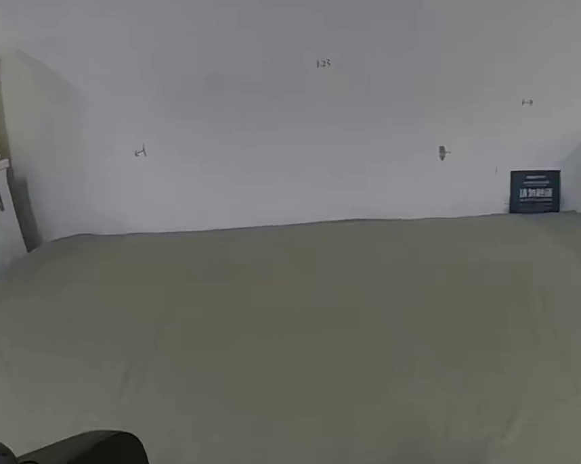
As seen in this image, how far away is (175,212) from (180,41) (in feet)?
1.840

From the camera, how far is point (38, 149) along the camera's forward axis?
1.342 metres

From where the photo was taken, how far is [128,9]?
1096mm

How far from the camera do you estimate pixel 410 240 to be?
0.905 metres

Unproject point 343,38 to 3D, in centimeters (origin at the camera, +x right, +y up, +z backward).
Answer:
(13.2, 55.7, -101.0)

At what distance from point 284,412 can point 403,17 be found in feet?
3.378

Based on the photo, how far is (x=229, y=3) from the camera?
3.405ft

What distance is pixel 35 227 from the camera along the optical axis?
57.94 inches

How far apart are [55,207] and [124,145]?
0.455 m

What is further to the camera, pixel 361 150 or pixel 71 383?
pixel 361 150

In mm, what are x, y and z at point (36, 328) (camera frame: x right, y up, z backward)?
(-558, -194, -713)

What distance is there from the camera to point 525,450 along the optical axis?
312mm

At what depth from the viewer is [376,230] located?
3.278 ft

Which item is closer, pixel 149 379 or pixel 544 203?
pixel 149 379

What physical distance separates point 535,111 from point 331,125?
624 millimetres

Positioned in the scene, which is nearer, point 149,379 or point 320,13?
point 149,379

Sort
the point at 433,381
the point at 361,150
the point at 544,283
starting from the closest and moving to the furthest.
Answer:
the point at 433,381
the point at 544,283
the point at 361,150

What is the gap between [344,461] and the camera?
0.363 meters

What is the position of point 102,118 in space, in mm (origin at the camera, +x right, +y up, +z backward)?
(-675, 394, -1243)

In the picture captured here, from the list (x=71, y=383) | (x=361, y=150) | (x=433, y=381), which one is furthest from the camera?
(x=361, y=150)

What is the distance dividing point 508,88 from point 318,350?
93.3cm

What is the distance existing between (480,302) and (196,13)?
1.121m

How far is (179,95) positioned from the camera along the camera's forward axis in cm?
116.3
